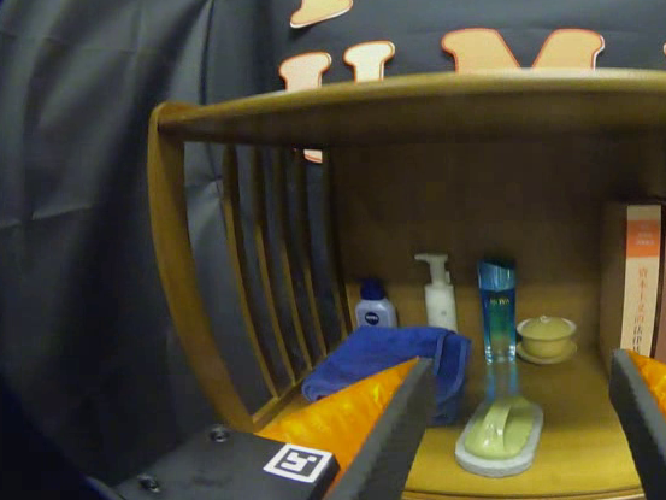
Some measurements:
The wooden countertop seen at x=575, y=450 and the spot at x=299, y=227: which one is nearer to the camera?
wooden countertop seen at x=575, y=450

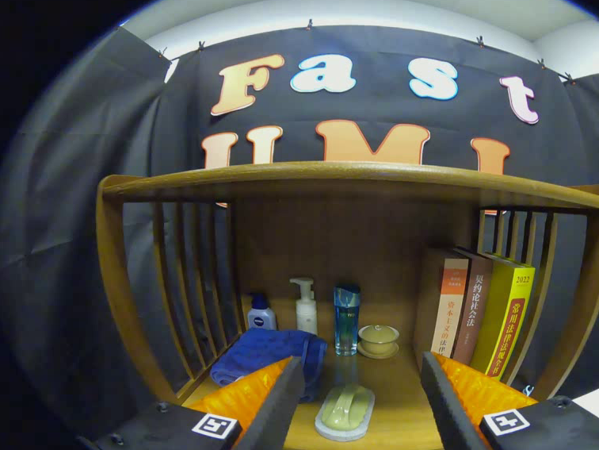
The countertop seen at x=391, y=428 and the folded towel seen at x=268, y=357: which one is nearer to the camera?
countertop

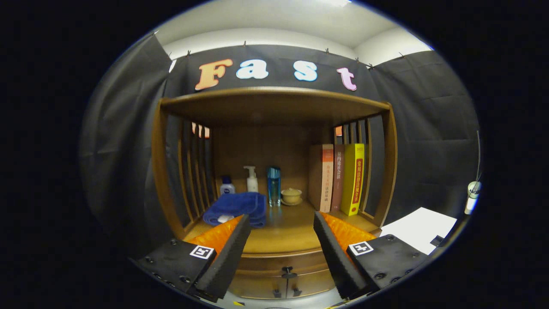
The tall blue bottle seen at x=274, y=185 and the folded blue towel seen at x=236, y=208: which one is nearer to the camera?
folded blue towel

